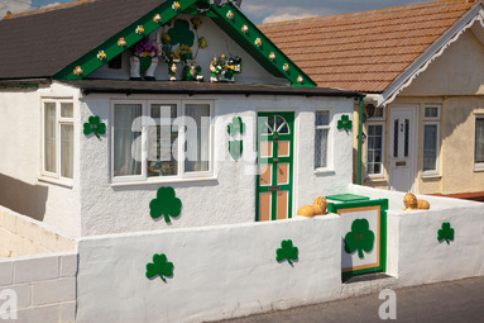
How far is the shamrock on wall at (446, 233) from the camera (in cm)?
1128.1
